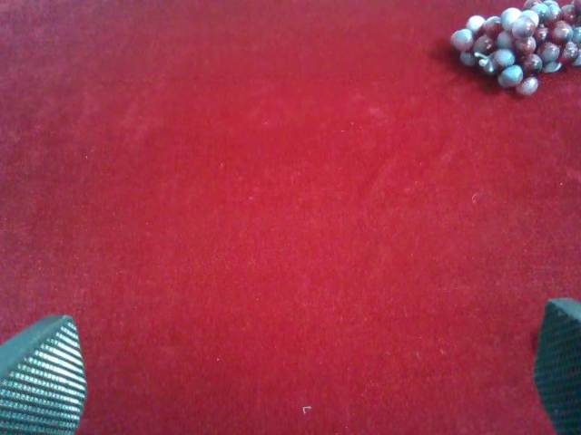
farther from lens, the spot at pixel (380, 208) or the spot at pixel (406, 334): spot at pixel (380, 208)
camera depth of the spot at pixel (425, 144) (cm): 48.1
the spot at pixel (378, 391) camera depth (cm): 36.0
